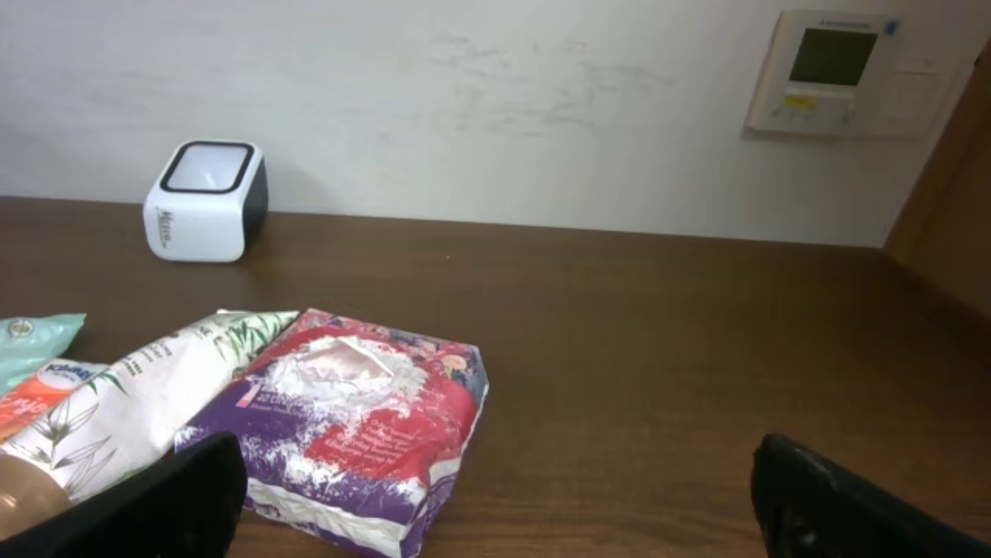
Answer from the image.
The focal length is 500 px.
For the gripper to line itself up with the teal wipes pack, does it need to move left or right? left
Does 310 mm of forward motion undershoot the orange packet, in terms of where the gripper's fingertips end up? no
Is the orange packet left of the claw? yes
